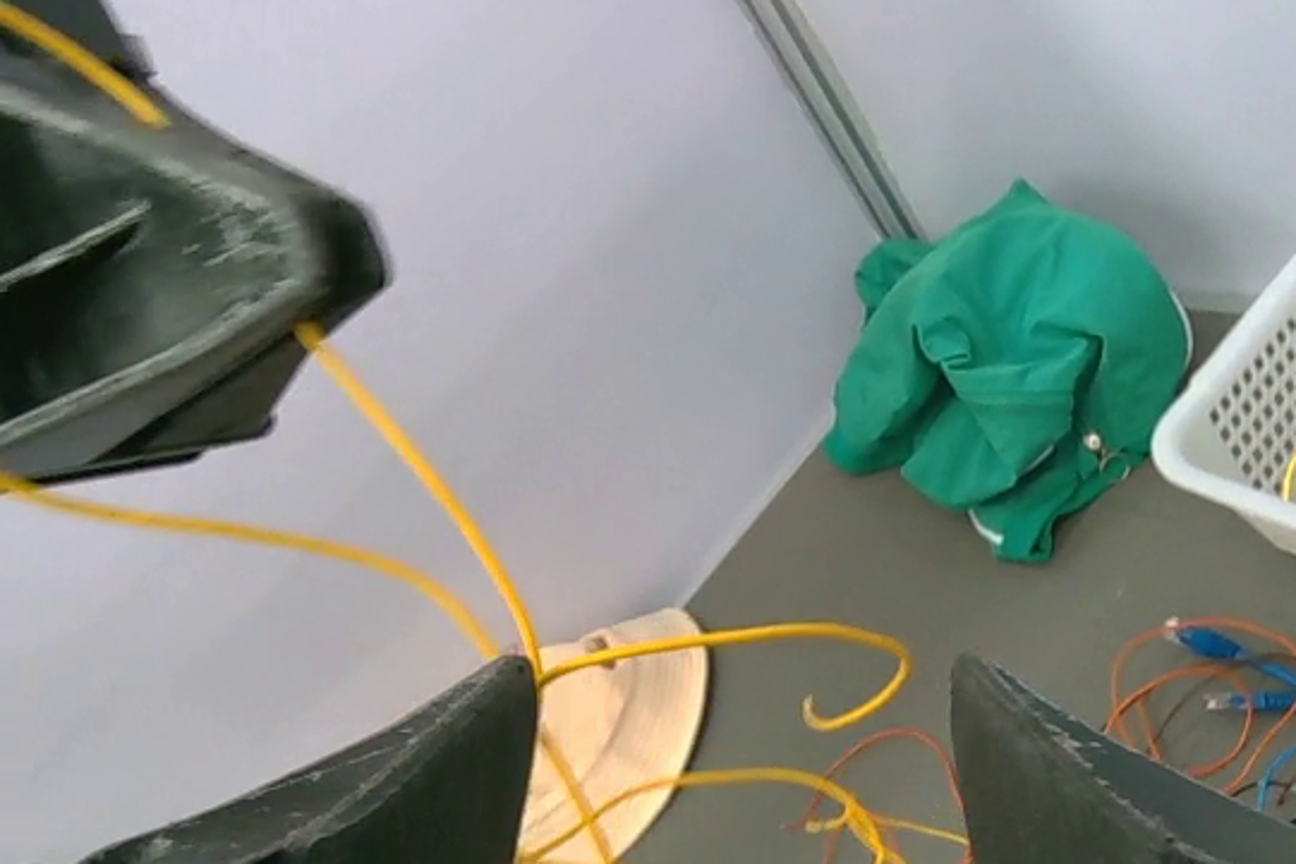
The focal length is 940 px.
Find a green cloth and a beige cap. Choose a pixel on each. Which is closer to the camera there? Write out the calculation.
Green cloth: at (1019, 360), depth ~ 60.7 cm
Beige cap: at (626, 721), depth ~ 71.4 cm
Compare the depths: 60.7 < 71.4
Answer: green cloth
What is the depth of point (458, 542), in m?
0.77
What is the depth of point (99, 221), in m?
0.14
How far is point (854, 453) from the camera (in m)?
0.77
